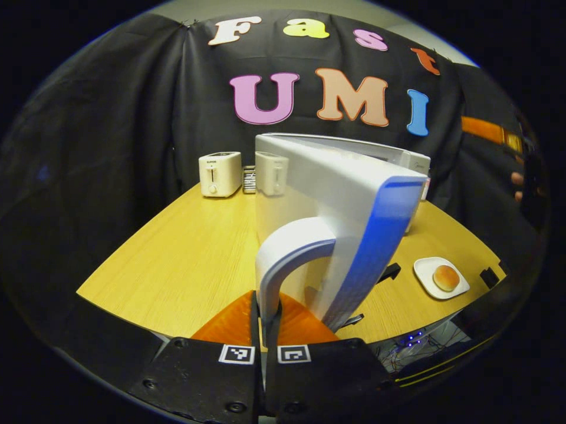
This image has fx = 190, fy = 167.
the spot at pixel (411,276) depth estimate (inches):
10.9
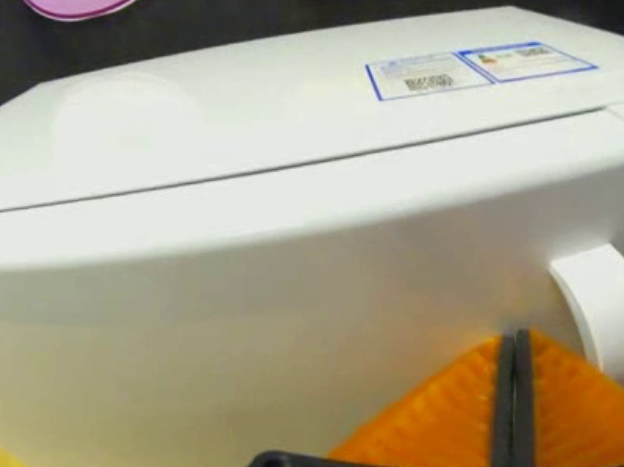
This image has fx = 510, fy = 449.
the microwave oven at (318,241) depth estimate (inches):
4.3
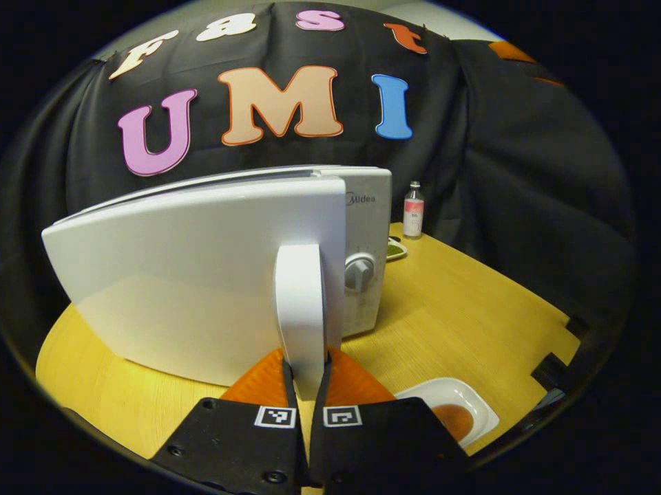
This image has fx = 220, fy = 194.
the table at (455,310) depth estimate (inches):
12.7
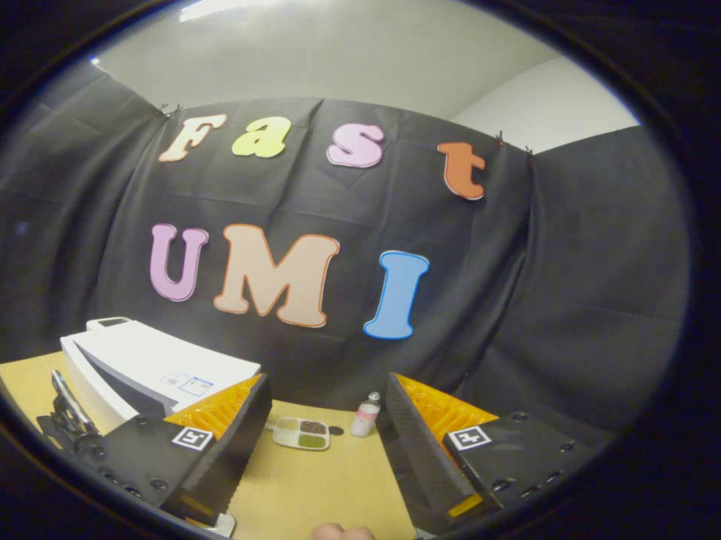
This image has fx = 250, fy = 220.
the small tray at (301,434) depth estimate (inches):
19.2
